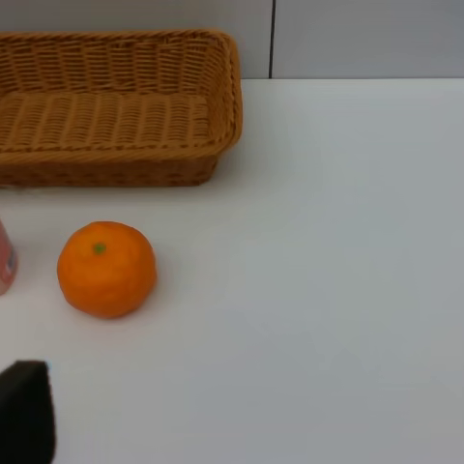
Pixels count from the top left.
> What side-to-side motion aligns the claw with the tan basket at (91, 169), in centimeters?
13.6 centimeters to the left
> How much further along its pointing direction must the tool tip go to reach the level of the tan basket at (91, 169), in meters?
0.394 meters
